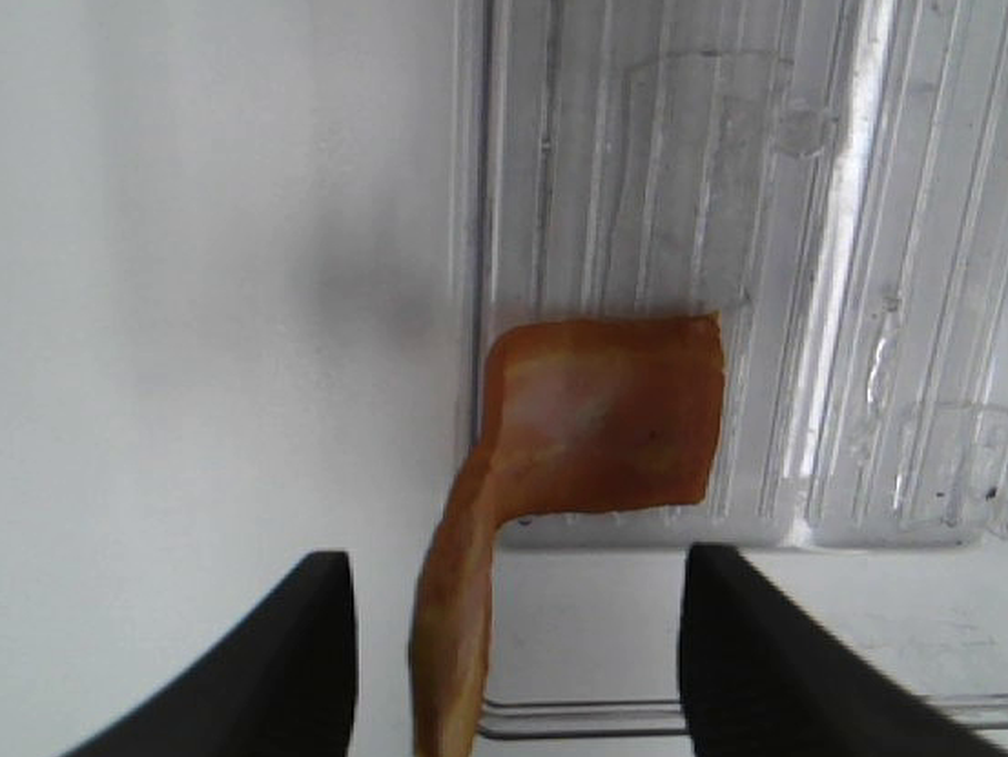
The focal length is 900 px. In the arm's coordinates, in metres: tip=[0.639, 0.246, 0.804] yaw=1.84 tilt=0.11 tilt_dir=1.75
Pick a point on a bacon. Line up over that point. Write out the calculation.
Bacon: pixel (600, 418)
Spot straight below the gripper: (471, 407)
Error right in the image ≈ 0.026 m
Error up in the image ≈ -0.003 m
Image right, in the arm's axes = (cos(yaw), sin(yaw)) = (cos(1.84), sin(1.84)) = (-0.266, 0.964)
Image up, in the arm's axes = (-sin(yaw), cos(yaw)) = (-0.964, -0.266)
Move = error right · image right + error up · image up = 0.026 · (-0.266, 0.964) + (-0.003) · (-0.964, -0.266) = (-0.004, 0.026) m
New position = tip + move = (0.639, 0.246) + (-0.004, 0.026) = (0.635, 0.272) m
Length of the move = √((-0.004)² + 0.026²) = 0.026 m
Lined up to begin with (within 0.02 m)? 0.026 ≥ 0.02, so no
